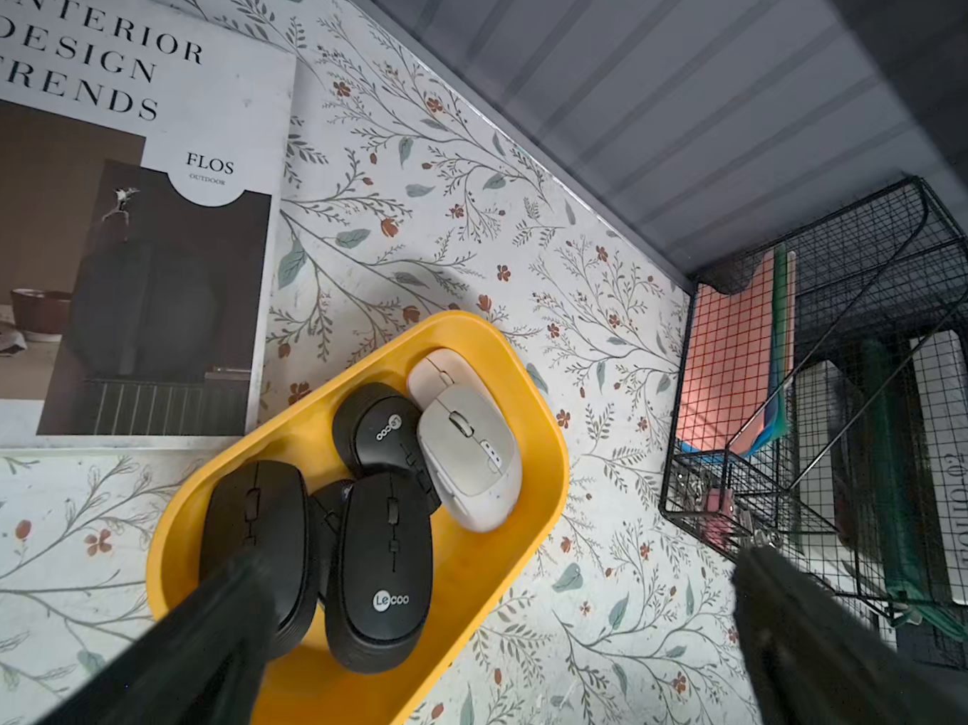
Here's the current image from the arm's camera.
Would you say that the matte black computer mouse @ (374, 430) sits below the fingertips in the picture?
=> no
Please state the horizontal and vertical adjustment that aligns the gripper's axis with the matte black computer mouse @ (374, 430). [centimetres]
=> 8.4 to the left / 13.2 down
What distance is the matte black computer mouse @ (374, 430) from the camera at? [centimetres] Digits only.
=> 32.4
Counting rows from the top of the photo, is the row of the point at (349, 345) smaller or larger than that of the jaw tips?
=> smaller
